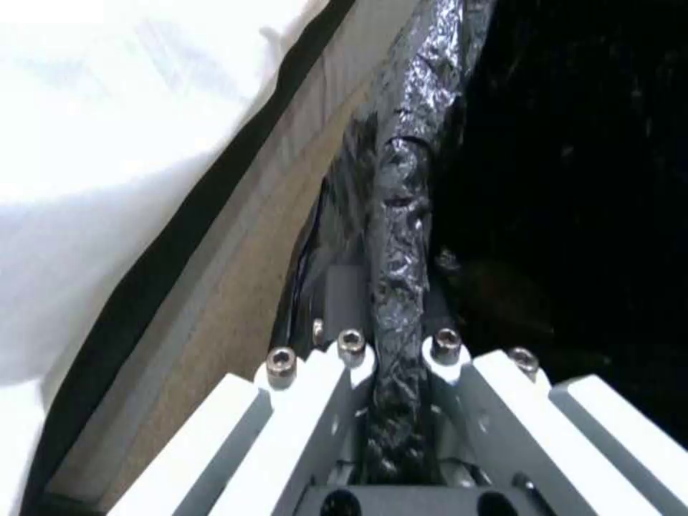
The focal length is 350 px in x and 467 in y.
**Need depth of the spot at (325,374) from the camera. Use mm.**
84 millimetres

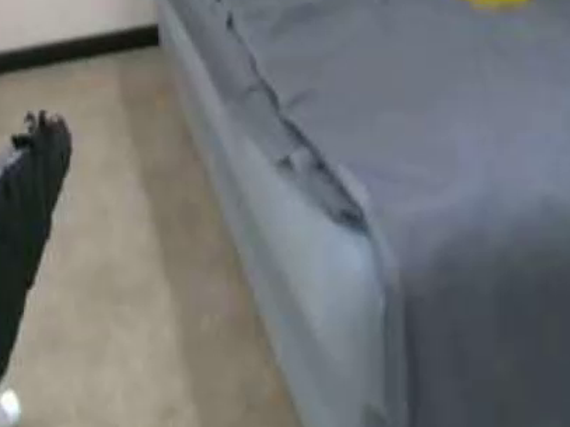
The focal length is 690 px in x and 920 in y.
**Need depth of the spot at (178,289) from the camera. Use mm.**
1101 millimetres

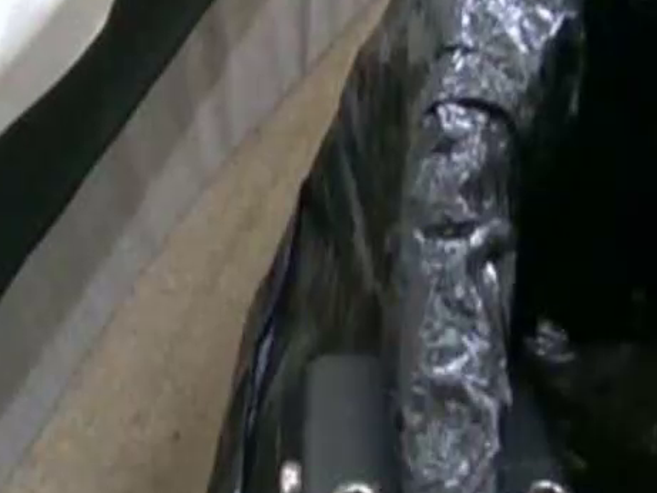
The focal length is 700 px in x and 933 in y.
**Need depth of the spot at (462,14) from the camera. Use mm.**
110 millimetres

